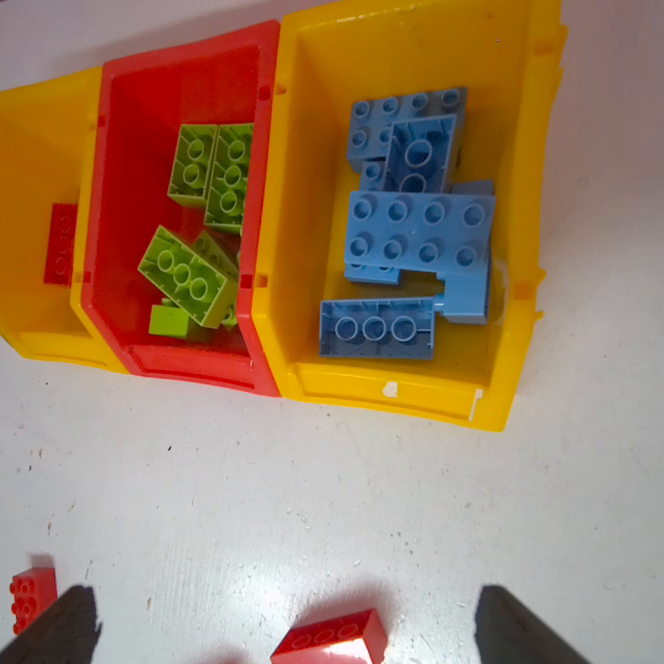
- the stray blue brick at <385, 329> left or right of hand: right
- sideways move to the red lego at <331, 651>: 0.03 m right
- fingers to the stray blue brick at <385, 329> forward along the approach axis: 0.16 m
